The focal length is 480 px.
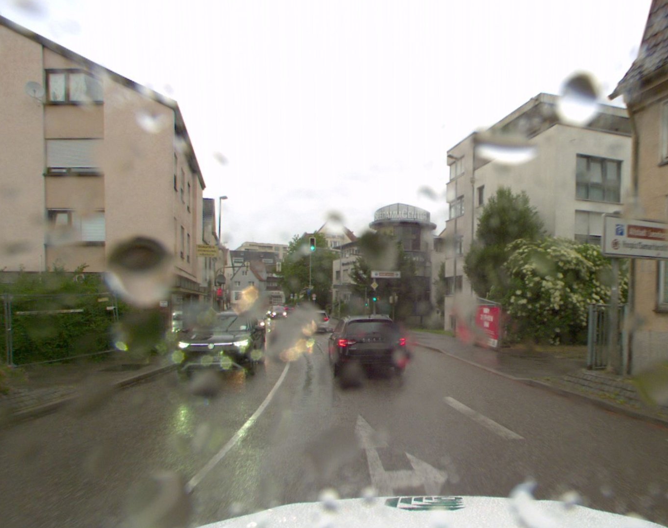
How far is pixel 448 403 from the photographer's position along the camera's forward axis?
768 centimetres

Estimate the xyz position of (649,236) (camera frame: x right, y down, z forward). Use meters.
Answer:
(5.94, -0.54, 8.19)

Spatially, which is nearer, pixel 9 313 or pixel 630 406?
pixel 630 406

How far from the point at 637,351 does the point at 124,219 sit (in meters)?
18.7

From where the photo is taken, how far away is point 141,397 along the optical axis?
32.9 feet

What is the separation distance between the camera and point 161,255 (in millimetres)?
20110

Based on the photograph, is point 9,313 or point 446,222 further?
point 446,222

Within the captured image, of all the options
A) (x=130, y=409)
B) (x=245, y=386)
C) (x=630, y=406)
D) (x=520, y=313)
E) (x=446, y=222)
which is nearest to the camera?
(x=630, y=406)

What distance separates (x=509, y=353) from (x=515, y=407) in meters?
10.2

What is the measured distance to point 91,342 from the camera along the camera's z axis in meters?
16.2

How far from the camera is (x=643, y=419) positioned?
19.0ft

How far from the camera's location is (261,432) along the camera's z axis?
21.0 ft

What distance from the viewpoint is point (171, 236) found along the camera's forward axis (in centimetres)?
2007

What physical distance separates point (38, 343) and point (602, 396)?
50.1 ft

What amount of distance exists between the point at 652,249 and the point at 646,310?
7.36 ft

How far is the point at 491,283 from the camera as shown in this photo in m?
22.4

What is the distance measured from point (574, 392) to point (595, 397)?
23.3 inches

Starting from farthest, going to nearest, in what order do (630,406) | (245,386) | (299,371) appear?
(299,371) > (245,386) > (630,406)

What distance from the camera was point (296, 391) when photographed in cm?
983

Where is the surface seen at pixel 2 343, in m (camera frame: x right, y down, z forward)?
(-9.14, 2.34, 15.21)

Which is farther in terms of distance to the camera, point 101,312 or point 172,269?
point 172,269

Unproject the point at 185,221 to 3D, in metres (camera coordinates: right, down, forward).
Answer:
(-7.23, -2.01, 26.50)

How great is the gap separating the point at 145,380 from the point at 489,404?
890 centimetres
